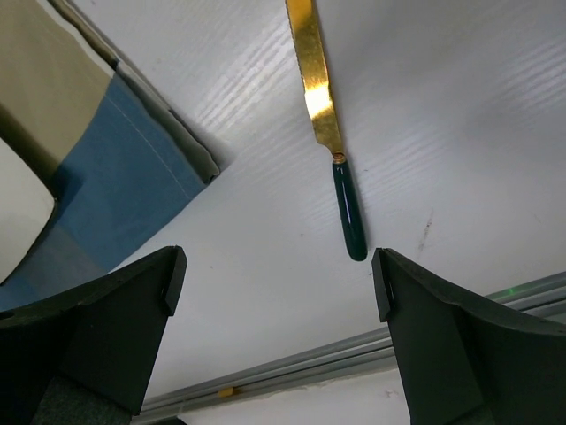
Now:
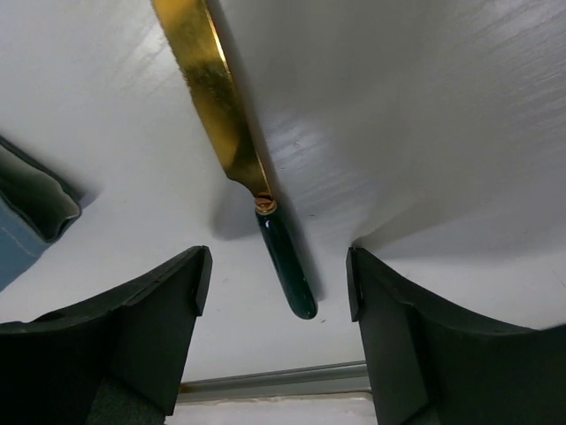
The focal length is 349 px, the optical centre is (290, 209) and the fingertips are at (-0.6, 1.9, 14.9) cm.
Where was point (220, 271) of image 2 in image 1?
[299, 225]
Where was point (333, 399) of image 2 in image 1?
[377, 373]
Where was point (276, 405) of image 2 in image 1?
[325, 390]
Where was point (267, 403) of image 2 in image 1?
[317, 388]
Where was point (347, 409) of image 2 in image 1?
[389, 390]
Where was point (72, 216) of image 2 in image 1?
[215, 174]
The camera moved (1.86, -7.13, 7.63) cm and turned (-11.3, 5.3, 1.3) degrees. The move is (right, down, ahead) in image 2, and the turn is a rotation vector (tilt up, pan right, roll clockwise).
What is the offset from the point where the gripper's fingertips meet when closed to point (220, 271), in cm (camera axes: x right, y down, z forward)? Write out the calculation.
In image 1: (299, 225)
Lens distortion: small
With the camera's turn undone = (299, 225) rotated by (11.3, -5.3, -1.3) degrees = (266, 156)
Disparity in y = 156 - 271 = -115 px
Pixels from centre = 156 - 209 = -53 px
Depth = (focal length × move down - pixels from centre × move ahead) / disparity = (349 × (-7.13) - (-53) × 7.63) / (-115) = (-2488.37 - (-404.39)) / (-115) = -2083.98 / (-115) = 18.1 cm
Right of the camera = (x - centre x) × depth / focal length = (220 - 290) × 18.1 / 349 = -3.6 cm
Down from the camera = (y - centre y) × depth / focal length = (271 - 209) × 18.1 / 349 = 3.2 cm
Offset = (right, down, depth) - fingertips = (-3.6, 3.2, 18.1) - (-0.6, 1.9, 14.9) = (-3.0, 1.3, 3.2) cm
Would closing now pinch that exact spot? no
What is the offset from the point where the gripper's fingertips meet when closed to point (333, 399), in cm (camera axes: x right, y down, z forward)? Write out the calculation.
In image 1: (377, 373)
Lens distortion: small
With the camera's turn undone = (377, 373) rotated by (11.3, -5.3, -1.3) degrees = (341, 292)
Disparity in y = 292 - 399 = -107 px
Pixels from centre = 292 - 209 = 83 px
Depth = (focal length × move down - pixels from centre × move ahead) / disparity = (349 × (-7.13) - 83 × 7.63) / (-107) = (-2488.37 - 633.29) / (-107) = -3121.66 / (-107) = 29.2 cm
Right of the camera ≈ 3.6 cm
Down from the camera ≈ 16.1 cm
Offset = (right, down, depth) - fingertips = (3.6, 16.1, 29.2) - (-0.6, 1.9, 14.9) = (4.2, 14.2, 14.3) cm
Would closing now pinch that exact spot? no
